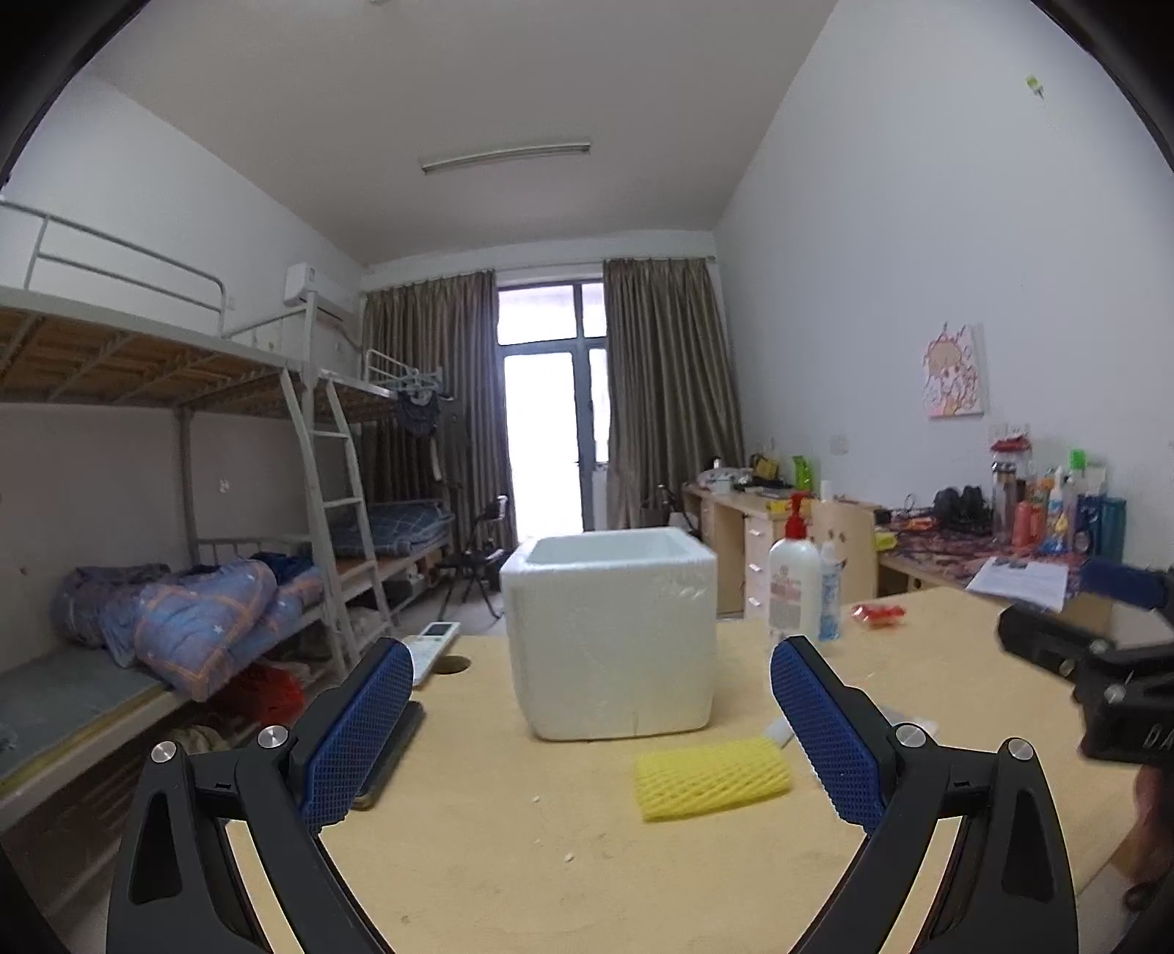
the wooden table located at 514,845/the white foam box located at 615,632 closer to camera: the wooden table
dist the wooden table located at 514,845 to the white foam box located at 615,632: 0.178 m
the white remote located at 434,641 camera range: 0.549 m
